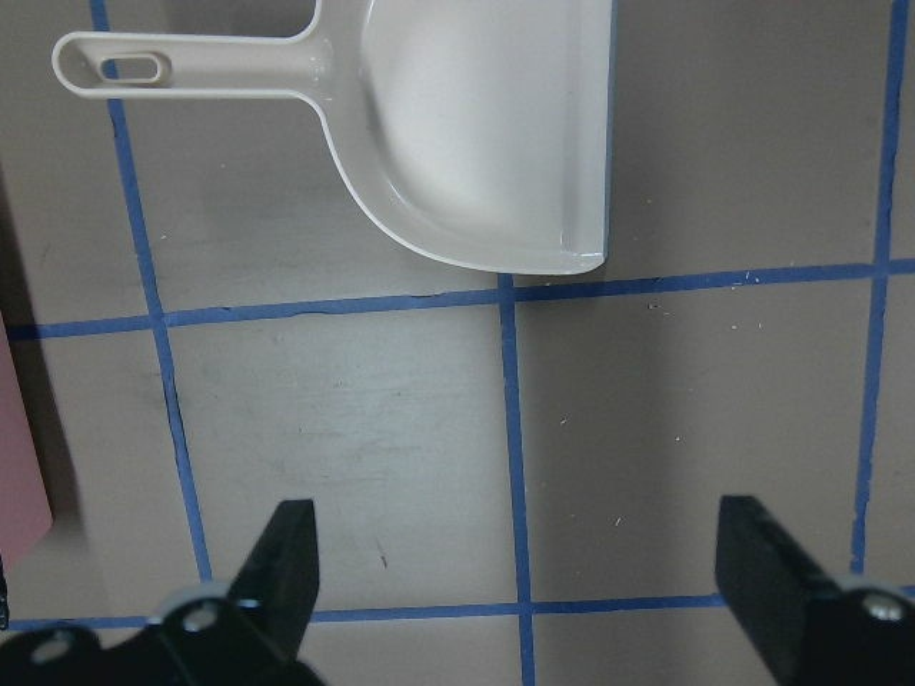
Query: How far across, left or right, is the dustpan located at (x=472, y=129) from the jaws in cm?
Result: left 1.6
